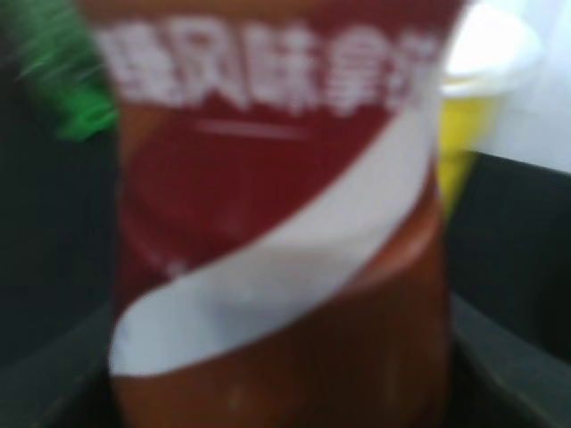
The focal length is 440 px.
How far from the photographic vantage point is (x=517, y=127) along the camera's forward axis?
0.233 meters

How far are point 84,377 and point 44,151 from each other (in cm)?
22.5

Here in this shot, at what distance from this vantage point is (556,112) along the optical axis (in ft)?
0.732

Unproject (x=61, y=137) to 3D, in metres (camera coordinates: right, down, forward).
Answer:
(-0.135, -0.036, 0.264)

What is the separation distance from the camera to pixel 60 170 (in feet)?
0.802

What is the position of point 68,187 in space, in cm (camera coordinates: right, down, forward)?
(-11.7, -0.5, 23.5)

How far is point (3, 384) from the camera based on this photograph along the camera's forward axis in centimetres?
6.5

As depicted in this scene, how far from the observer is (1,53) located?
0.889 ft

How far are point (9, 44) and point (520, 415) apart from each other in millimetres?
316

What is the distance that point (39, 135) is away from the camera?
0.871 feet

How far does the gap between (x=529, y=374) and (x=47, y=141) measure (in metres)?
0.271

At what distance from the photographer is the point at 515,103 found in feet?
0.748

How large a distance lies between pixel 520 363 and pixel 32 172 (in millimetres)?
251

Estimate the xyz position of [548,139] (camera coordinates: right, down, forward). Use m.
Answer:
(0.135, -0.030, 0.228)

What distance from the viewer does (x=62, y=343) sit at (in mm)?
75

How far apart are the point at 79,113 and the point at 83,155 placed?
26 millimetres

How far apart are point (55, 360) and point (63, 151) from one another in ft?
0.699

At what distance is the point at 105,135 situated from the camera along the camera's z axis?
0.263 metres
